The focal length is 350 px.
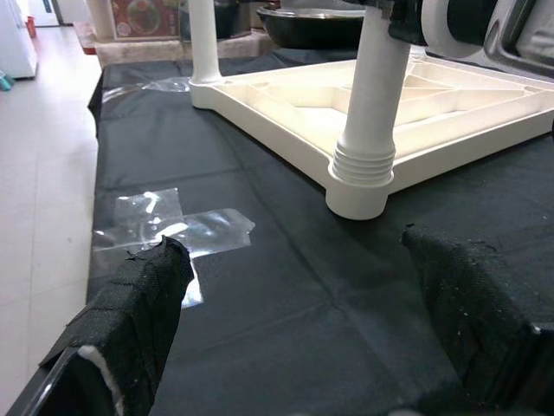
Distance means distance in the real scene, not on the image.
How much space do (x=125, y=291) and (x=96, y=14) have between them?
1.13 m

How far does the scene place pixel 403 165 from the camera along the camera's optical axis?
1.017 ft

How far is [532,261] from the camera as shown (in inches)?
10.02

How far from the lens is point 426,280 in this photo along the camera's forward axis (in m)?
0.09

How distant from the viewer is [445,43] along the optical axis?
0.18m

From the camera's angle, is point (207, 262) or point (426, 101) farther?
point (426, 101)

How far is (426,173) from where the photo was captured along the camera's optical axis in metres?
0.34

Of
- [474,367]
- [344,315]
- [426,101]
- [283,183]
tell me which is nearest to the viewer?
[474,367]

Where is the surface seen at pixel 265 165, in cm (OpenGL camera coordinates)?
(-1.5, 4.3, -37.1)

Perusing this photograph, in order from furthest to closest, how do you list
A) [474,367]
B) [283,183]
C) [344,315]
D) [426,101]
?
[426,101] > [283,183] > [344,315] > [474,367]

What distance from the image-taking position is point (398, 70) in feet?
0.77

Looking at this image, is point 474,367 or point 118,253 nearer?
point 474,367

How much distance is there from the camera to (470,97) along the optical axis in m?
0.48

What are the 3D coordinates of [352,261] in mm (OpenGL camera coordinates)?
(53, -39, -252)

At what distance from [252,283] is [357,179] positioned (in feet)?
0.38

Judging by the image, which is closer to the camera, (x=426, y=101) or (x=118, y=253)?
(x=118, y=253)

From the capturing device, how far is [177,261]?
92mm

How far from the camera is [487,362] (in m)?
0.07

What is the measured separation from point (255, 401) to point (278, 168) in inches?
9.44

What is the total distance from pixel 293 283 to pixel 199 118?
0.33 meters

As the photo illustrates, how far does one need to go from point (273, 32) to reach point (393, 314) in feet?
3.02

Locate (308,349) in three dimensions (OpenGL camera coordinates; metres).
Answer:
(0.016, -0.079, -0.192)
